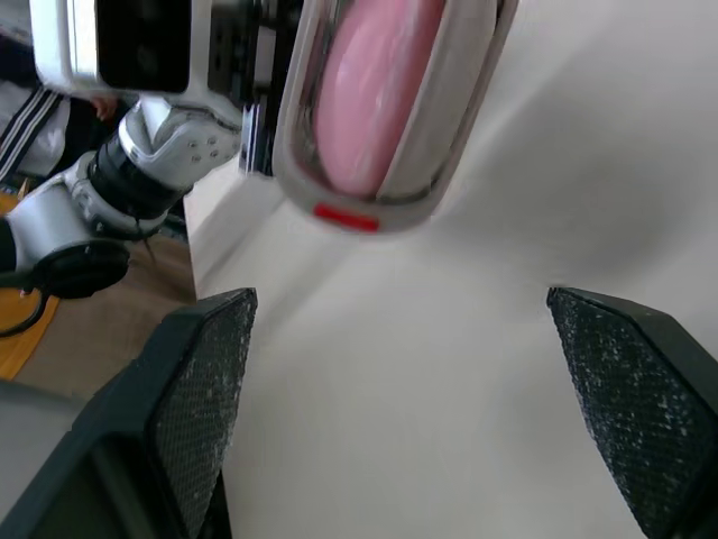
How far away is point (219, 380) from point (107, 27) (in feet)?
0.41

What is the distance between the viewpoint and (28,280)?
323mm

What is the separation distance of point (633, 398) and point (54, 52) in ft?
0.60

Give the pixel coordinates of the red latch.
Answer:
(344, 217)

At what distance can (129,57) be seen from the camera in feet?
0.48

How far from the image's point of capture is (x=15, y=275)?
0.32 meters

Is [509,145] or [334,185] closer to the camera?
[334,185]

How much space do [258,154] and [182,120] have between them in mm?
106

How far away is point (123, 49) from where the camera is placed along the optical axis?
143 mm

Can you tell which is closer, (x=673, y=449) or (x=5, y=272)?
(x=673, y=449)

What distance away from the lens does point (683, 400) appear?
60 millimetres

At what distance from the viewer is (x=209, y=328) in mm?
73

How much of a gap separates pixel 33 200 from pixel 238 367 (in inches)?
12.55

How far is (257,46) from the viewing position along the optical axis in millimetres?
165

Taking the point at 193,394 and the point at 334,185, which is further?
the point at 334,185

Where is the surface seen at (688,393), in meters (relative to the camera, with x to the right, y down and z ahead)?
(0.045, 0.017, 0.060)

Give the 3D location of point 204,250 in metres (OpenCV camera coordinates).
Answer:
(-0.164, -0.021, 0.459)

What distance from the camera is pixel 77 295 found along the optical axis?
34.2 centimetres
